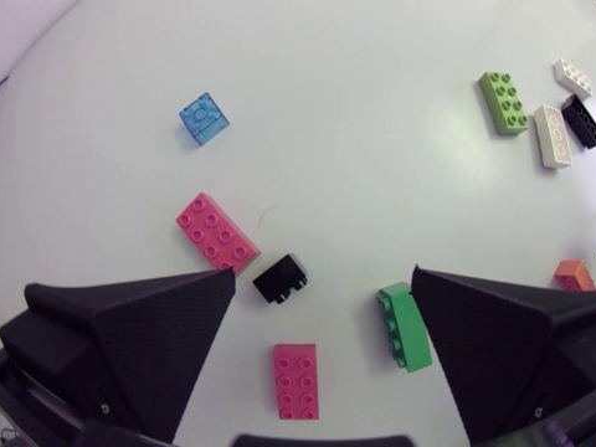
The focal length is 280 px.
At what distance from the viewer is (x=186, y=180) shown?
8.90 inches

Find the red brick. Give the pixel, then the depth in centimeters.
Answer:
[220, 230], 19.9 centimeters

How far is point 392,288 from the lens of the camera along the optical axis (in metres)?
0.191

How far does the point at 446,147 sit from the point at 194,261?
23.3cm

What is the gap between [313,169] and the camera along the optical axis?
0.219m

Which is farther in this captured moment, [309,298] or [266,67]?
[266,67]

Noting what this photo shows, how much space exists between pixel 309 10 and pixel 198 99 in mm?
154

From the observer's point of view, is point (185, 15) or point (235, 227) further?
point (185, 15)

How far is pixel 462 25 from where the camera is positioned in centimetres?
22.1

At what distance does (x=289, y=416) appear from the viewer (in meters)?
0.181

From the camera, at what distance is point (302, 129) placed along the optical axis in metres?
0.222

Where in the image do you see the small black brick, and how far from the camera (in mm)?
(278, 278), 182 mm

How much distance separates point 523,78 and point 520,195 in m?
0.146

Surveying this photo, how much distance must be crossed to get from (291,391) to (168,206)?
0.585 ft

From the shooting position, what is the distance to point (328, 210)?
0.705 feet

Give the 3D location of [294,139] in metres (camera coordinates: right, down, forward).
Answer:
(-0.003, -0.068, 0.222)

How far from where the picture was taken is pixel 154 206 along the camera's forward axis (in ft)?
0.743

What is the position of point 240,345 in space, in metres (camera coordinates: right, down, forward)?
(-0.048, 0.099, 0.211)

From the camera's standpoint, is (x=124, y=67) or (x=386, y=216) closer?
(x=386, y=216)
